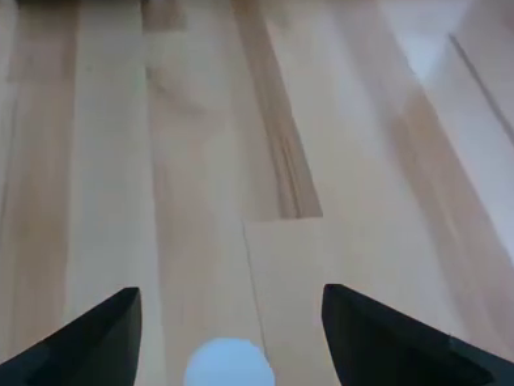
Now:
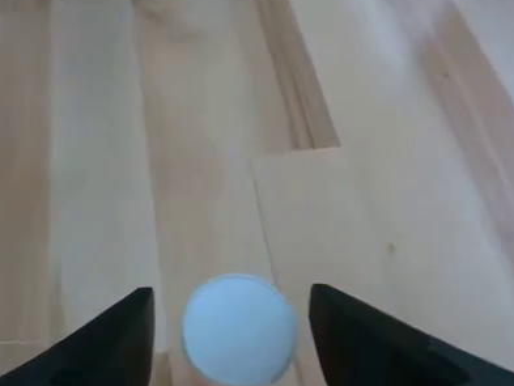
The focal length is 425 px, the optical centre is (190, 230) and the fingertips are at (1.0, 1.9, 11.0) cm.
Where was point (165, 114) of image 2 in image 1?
[170, 181]
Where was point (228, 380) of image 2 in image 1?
out of view
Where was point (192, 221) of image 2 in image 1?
[192, 284]
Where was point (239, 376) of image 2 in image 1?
out of view
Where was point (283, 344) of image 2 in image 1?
out of view
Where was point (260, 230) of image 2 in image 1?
[251, 294]
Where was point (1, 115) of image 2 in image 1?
[27, 175]
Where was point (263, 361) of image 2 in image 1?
out of view
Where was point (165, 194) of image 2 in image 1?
[169, 256]
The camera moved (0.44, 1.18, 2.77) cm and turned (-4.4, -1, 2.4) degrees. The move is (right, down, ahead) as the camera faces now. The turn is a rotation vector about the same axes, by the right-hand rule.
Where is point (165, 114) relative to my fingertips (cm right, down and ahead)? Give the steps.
Same point in image 1: (170, 181)
Lens distortion: small
Without the rotation = (170, 181) rotated by (4.4, 1, -2.4) degrees = (174, 148)
Shift in y = 148 - 114 = 34 px
Pixels from centre = 148 - 230 = -82 px
Depth = (focal length · move down - pixels from centre · move ahead) / shift = (425 · 1.18 - (-82) · 2.77) / 34 = (501.5 - (-227.14)) / 34 = 728.64 / 34 = 21.4 cm
Right of the camera = (x - centre x) · depth / focal length = (165 - 190) · 21.4 / 425 = -1.3 cm
Down from the camera = (y - centre y) · depth / focal length = (114 - 230) · 21.4 / 425 = -5.8 cm
Offset = (right, down, depth) - fingertips = (-1.3, -5.8, 21.4) - (1.0, 1.9, 11.0) = (-2.3, -7.7, 10.4) cm
If I closed now, would that point be between the fingertips? no
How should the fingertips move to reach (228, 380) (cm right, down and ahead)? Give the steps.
Same point in image 1: out of view, so can't triangulate
Depth by eye ≈ 9.7 cm
Right of the camera = (x - centre x) · depth / focal length = (228 - 190) · 9.7 / 425 = 0.9 cm
Down from the camera = (y - centre y) · depth / focal length = (380 - 230) · 9.7 / 425 = 3.4 cm
Offset = (right, down, depth) - fingertips = (0.9, 3.4, 9.7) - (1.0, 1.9, 11.0) = (-0.1, 1.5, -1.3) cm
If I closed now, would that point be between the fingertips? maybe
